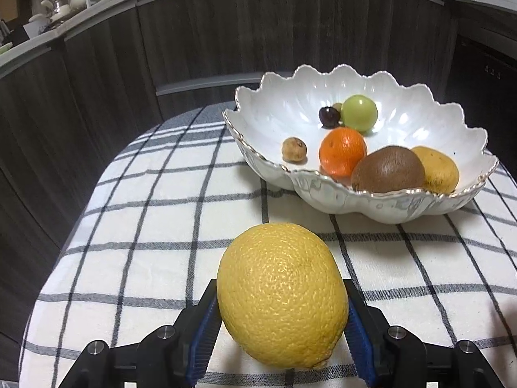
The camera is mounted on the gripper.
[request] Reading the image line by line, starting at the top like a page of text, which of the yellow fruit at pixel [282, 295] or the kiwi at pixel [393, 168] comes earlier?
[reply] the kiwi
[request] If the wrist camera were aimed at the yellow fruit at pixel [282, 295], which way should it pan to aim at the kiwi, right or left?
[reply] right
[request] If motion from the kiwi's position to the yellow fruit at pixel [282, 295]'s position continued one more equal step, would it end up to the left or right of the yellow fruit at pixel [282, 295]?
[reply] left
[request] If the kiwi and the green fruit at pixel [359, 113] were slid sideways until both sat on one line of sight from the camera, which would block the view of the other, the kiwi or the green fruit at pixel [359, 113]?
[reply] the kiwi
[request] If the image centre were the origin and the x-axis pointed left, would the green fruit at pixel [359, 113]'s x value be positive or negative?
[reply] negative
